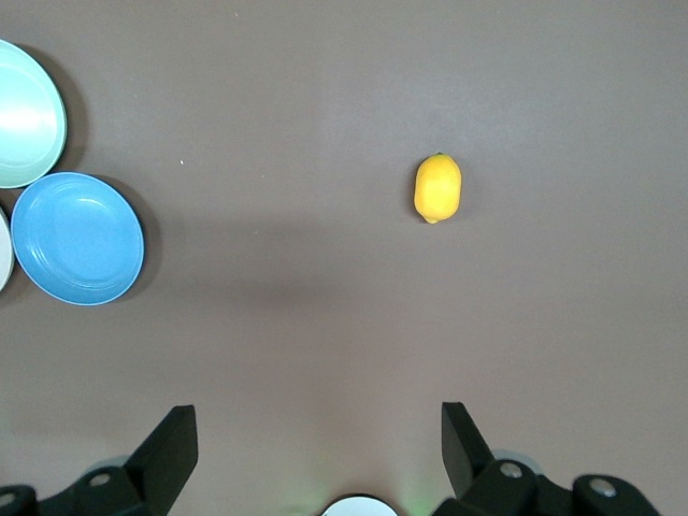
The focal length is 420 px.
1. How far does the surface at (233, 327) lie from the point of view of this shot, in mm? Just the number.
648
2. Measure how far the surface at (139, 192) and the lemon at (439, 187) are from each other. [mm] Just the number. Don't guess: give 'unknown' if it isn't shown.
430
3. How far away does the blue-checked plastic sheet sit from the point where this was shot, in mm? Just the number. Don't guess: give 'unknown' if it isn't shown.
unknown
